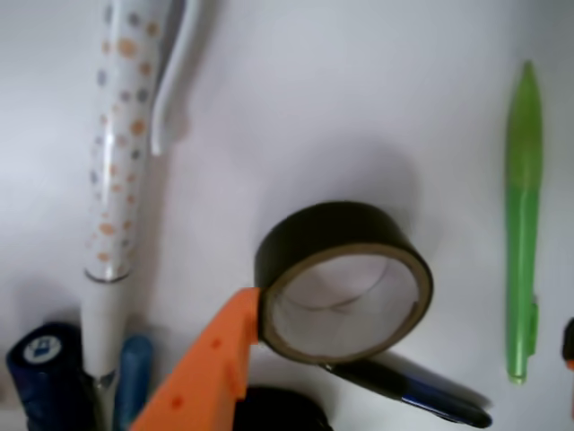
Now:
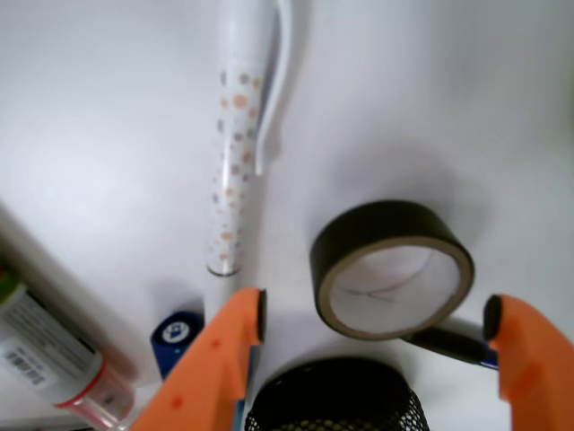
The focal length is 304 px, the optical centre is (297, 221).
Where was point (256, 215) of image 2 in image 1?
[156, 207]
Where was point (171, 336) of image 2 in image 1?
[35, 354]
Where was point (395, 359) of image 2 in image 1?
[314, 390]
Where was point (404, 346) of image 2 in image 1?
[326, 376]
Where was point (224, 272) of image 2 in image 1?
[108, 277]
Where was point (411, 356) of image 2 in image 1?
[332, 388]
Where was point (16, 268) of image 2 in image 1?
out of view
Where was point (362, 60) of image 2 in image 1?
[295, 35]
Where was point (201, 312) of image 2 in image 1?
[77, 325]
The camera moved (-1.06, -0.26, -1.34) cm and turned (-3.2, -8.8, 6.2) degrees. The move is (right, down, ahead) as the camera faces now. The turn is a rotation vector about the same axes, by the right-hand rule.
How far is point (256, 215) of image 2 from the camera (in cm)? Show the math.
Match in image 1: (156, 207)
Lens distortion: small
With the camera's turn undone = (156, 207) rotated by (3.2, 8.8, -6.2) degrees = (207, 203)
Parallax in x = 207 - 256 = -49 px
Pixels from centre = 207 - 297 = -90 px
Depth = (focal length × move right - pixels from centre × move ahead) / parallax = (304 × (-1.06) - (-90) × (-1.34)) / (-49) = (-322.24 - 120.6) / (-49) = -442.84 / (-49) = 9.0 cm
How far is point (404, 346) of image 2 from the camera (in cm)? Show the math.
Match in image 1: (326, 376)
Lens distortion: small
With the camera's turn undone = (326, 376) rotated by (3.2, 8.8, -6.2) degrees = (389, 353)
Parallax in x = 389 - 404 = -15 px
Pixels from centre = 389 - 297 = 92 px
Depth = (focal length × move right - pixels from centre × move ahead) / parallax = (304 × (-1.06) - 92 × (-1.34)) / (-15) = (-322.24 - (-123.28)) / (-15) = -198.96 / (-15) = 13.3 cm
